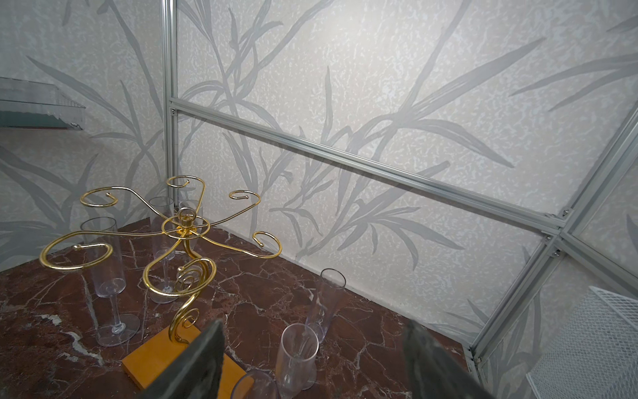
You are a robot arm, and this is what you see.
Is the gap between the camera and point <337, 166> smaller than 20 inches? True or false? false
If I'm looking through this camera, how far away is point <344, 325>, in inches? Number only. 24.2
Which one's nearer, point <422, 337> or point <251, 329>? point <422, 337>
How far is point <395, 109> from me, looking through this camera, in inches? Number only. 23.3
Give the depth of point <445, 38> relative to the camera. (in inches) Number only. 20.3
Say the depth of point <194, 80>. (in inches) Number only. 31.0
